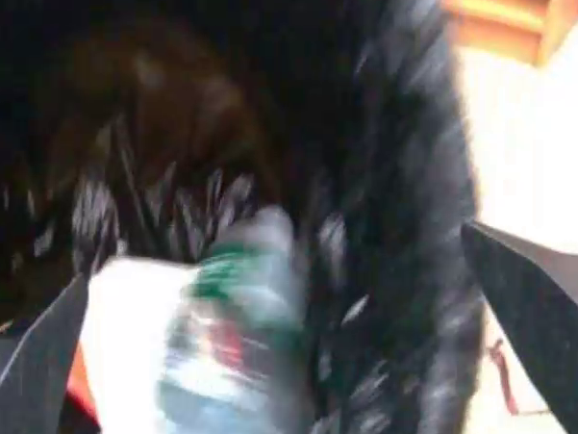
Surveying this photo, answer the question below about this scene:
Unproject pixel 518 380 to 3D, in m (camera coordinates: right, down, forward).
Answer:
(0.227, 0.121, 0.500)

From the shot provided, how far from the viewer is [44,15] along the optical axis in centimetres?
21.3

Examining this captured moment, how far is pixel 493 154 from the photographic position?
775mm

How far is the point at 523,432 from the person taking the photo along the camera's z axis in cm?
46.6

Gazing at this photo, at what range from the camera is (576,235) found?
2.126 ft

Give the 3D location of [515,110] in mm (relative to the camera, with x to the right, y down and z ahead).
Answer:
(397, -143, 866)

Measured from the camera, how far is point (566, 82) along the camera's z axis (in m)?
0.934

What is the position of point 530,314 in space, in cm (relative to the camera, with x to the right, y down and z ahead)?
(5.0, 1.5, 10.5)

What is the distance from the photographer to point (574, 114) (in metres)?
0.853

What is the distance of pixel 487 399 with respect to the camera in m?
0.491

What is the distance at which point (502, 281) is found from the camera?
0.376 feet

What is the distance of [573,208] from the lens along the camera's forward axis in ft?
2.253
